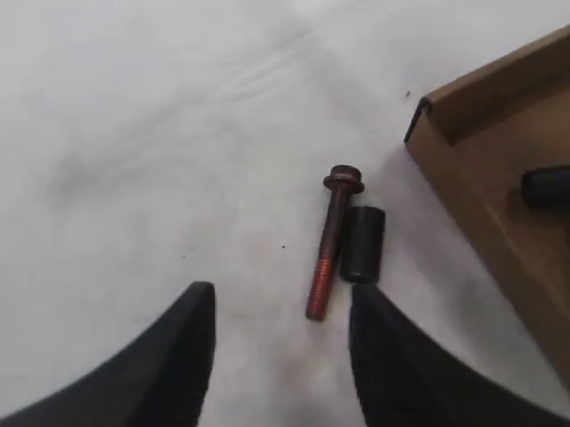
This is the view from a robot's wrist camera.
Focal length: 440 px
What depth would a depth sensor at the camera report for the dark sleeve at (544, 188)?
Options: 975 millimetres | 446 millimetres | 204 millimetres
204 millimetres
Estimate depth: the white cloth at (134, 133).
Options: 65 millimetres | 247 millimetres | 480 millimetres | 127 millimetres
247 millimetres
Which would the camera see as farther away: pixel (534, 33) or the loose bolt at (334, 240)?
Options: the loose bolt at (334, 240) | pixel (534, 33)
pixel (534, 33)
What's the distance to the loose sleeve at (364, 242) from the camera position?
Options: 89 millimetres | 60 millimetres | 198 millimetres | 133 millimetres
198 millimetres
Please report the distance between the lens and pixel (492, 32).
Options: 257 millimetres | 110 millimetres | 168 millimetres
257 millimetres
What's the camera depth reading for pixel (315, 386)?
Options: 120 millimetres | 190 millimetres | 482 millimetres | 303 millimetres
190 millimetres
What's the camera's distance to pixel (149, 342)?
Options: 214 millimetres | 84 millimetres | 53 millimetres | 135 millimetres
84 millimetres
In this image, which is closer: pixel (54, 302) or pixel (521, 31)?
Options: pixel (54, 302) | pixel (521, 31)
pixel (54, 302)
